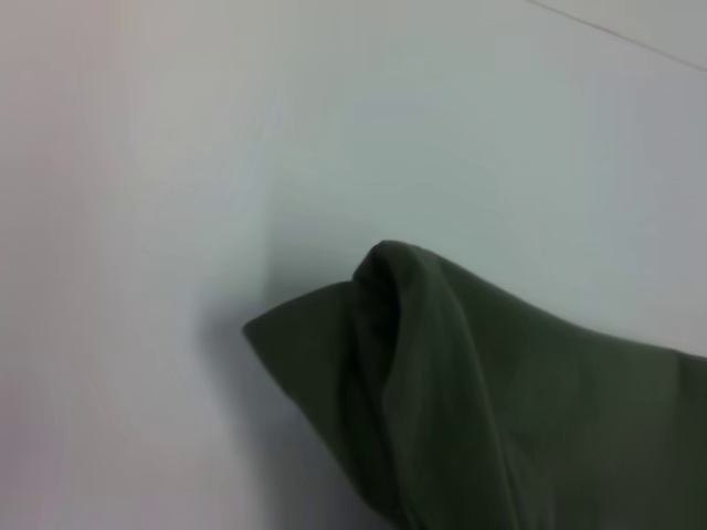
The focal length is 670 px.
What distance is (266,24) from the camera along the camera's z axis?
0.310 meters

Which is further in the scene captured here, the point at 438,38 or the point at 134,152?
the point at 438,38

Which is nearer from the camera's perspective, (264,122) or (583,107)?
(264,122)

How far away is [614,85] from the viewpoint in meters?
0.419

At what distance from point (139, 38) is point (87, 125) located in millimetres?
47

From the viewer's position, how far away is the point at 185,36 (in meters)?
0.290

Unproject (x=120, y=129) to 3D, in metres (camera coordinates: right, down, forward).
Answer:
(-0.088, -0.054, 0.265)

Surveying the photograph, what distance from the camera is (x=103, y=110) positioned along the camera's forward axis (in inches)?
10.39

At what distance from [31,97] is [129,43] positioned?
47 mm

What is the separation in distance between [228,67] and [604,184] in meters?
0.220

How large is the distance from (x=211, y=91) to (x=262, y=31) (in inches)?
1.71

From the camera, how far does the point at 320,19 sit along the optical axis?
12.82 inches

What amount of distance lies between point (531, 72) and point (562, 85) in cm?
2.3

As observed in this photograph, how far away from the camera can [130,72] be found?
0.273 meters

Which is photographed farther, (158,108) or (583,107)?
(583,107)

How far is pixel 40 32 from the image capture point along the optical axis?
0.863ft

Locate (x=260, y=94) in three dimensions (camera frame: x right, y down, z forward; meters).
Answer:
(-0.038, -0.077, 0.297)

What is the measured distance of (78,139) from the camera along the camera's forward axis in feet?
0.843

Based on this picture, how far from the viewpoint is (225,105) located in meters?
0.288

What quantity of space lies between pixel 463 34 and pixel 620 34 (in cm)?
13.5

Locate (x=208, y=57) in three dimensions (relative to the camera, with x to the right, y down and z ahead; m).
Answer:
(-0.059, -0.091, 0.291)
